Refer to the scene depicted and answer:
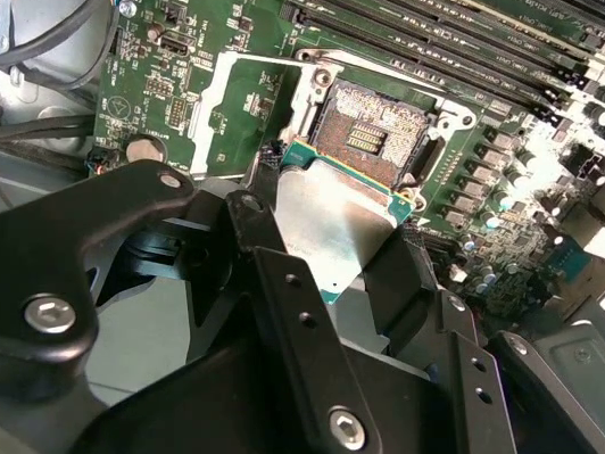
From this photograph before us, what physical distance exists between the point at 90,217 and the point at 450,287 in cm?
24.4

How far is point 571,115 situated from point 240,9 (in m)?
0.181

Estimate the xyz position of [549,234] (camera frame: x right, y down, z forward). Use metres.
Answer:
(0.153, 0.005, 0.278)

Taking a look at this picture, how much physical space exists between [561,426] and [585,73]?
20.1 cm

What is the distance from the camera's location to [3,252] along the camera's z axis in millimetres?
69

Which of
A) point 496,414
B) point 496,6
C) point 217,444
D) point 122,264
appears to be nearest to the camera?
point 217,444

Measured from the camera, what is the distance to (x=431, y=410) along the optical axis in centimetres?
8.4

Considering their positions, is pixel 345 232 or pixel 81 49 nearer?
pixel 345 232

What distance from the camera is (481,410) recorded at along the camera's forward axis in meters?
0.082

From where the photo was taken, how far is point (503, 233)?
0.284m

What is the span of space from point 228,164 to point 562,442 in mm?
209

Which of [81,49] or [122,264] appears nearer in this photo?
[122,264]

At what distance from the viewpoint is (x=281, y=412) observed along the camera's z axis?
67 millimetres

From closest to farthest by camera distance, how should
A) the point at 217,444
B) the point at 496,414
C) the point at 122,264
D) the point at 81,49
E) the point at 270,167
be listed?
the point at 217,444 < the point at 496,414 < the point at 122,264 < the point at 270,167 < the point at 81,49

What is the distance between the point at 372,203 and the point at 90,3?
0.140 metres

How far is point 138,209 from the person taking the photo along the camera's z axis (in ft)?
0.306

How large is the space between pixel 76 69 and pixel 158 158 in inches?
2.55

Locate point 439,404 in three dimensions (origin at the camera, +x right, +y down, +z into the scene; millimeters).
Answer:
(27, 34, 86)

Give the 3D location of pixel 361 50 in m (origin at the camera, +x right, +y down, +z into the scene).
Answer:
(0.029, -0.087, 0.223)

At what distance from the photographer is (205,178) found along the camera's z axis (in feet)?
0.861

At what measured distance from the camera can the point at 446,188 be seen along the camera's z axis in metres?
0.267

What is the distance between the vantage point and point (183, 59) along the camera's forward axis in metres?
0.228

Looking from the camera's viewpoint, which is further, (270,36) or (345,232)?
(270,36)
